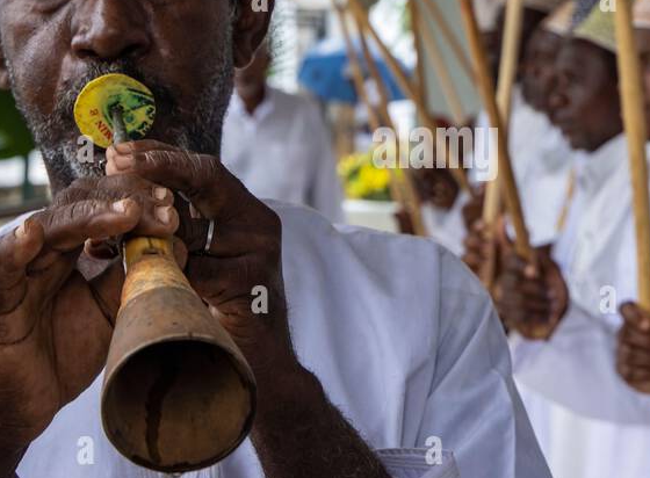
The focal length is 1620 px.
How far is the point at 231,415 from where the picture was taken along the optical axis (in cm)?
119

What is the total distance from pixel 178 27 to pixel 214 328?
0.58m

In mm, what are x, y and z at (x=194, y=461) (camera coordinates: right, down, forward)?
(-95, 162, 1196)

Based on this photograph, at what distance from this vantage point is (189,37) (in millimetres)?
1660

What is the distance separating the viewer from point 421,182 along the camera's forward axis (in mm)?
6271

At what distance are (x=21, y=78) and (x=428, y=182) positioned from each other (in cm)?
458

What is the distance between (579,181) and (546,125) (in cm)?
185

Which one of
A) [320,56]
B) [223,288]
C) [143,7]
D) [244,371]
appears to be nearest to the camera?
[244,371]

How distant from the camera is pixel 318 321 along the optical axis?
175cm

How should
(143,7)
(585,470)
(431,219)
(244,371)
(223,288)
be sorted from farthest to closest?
(431,219) > (585,470) > (143,7) > (223,288) > (244,371)

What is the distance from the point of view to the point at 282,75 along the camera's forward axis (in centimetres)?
1127

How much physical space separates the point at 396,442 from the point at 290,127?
6.12 m

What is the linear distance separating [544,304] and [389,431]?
5.77ft

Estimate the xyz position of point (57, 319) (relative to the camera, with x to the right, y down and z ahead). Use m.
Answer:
(-0.23, 0.07, 1.43)

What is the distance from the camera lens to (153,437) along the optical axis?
1192 millimetres

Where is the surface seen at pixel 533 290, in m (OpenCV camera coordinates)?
(0.44, 0.11, 3.37)

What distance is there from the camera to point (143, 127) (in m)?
1.56

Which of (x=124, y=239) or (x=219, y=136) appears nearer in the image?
(x=124, y=239)

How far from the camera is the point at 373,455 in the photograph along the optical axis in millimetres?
1511

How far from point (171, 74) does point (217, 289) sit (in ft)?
1.10

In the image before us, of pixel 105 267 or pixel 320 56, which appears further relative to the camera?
pixel 320 56

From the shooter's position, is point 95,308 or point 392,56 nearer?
point 95,308

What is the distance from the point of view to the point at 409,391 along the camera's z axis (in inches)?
66.6
